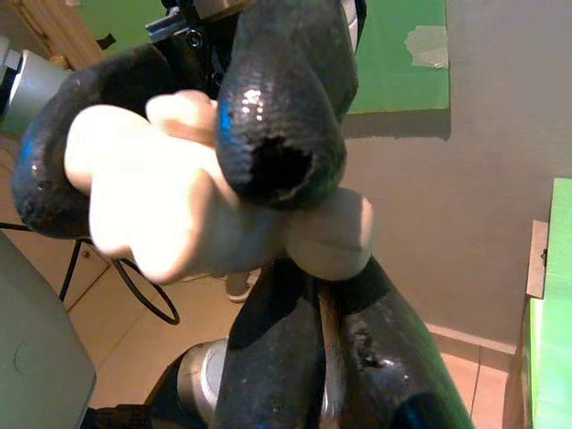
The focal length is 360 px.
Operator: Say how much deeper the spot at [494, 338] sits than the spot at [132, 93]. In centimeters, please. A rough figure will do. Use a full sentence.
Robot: The depth of the spot at [494, 338] exceeds that of the spot at [132, 93] by 71 centimetres.
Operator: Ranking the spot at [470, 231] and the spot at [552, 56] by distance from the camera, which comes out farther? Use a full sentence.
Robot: Comparing the spot at [552, 56] and the spot at [470, 231], the more distant object is the spot at [470, 231].
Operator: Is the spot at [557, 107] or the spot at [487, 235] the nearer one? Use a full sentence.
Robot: Weighing the spot at [557, 107] against the spot at [487, 235] for camera distance, the nearer is the spot at [557, 107].
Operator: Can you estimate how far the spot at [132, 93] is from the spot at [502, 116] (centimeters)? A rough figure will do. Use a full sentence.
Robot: The actual distance between the spot at [502, 116] and the spot at [132, 93] is close to 47 centimetres.
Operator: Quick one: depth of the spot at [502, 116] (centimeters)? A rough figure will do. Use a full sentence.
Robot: The camera is separated from the spot at [502, 116] by 44 centimetres.
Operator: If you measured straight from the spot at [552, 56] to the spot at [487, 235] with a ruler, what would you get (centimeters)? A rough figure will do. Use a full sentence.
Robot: The direct distance between the spot at [552, 56] and the spot at [487, 235] works out to 30 centimetres.
